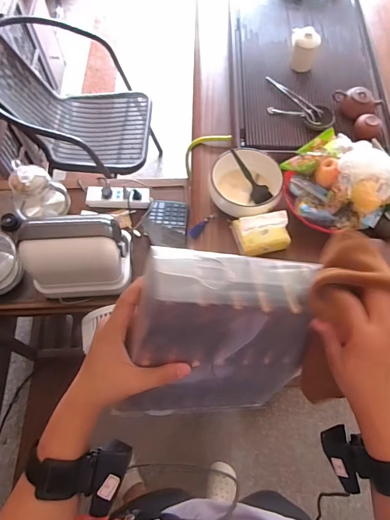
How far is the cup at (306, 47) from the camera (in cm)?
111.5
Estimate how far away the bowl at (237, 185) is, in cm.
96.8
